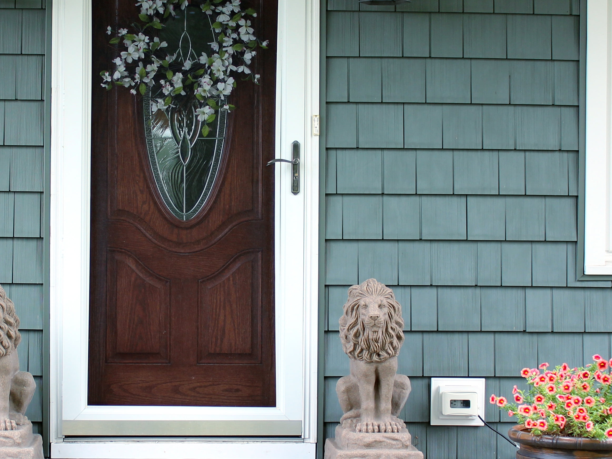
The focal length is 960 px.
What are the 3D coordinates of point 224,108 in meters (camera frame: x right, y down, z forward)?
(-0.30, -0.45, 3.58)

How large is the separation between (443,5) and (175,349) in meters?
1.61

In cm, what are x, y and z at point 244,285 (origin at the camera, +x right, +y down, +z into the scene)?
(-23, 21, 360)

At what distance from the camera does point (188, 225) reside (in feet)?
11.7

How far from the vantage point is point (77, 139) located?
3.43 meters

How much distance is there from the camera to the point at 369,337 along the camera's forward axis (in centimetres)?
308

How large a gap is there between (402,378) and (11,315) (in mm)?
1312

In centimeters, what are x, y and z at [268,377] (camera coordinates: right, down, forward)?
(-14, 55, 361)

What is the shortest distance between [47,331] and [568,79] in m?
2.11

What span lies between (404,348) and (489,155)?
77cm

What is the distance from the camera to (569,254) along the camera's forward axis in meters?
3.67

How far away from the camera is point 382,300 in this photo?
309 centimetres

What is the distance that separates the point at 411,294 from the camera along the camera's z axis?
3.59m

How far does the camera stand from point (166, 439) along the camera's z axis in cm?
349

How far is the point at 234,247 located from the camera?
3593mm

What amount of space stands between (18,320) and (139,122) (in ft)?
2.84

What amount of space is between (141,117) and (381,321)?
120 cm

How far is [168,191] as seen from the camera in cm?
356
